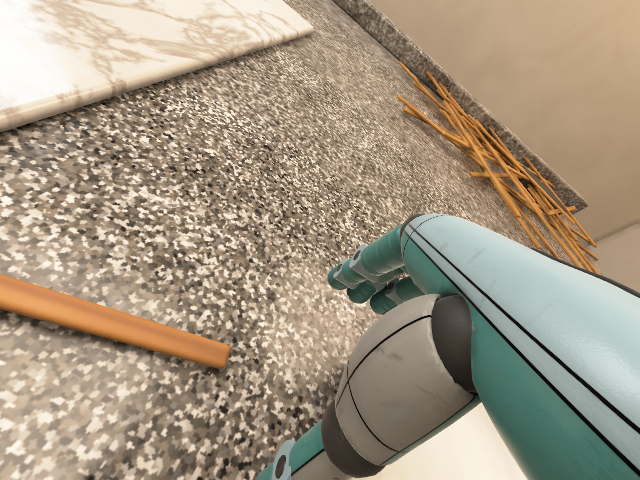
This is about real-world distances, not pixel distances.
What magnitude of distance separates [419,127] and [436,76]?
0.51m

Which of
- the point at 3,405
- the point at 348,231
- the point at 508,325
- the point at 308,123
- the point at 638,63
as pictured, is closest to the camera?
the point at 508,325

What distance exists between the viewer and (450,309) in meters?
0.08

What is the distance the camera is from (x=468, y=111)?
1.28 m

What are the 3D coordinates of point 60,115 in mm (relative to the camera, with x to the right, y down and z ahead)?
(-263, -126, 302)

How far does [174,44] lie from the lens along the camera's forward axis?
17.34 inches

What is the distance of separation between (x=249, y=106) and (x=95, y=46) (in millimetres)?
203

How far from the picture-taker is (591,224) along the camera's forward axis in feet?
6.93

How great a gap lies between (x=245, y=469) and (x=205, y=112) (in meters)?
0.42

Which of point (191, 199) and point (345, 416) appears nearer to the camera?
point (345, 416)

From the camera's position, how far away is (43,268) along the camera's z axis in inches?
8.91

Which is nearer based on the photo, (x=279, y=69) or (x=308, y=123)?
(x=308, y=123)

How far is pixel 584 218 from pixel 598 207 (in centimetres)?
10.5

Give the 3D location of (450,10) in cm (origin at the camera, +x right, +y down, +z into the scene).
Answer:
(72.6, -127.7, 165.6)

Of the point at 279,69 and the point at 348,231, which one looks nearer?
the point at 348,231

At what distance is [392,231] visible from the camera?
0.515ft

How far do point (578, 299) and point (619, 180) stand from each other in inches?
103.85

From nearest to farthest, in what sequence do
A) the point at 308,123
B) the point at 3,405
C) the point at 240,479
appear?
the point at 3,405
the point at 240,479
the point at 308,123

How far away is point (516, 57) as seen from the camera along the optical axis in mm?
1689

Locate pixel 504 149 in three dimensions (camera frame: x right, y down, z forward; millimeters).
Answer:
(765, -375, 1234)

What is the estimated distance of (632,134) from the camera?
173.5 centimetres

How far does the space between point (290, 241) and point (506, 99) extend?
2.06 meters

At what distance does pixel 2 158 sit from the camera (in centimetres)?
25.2
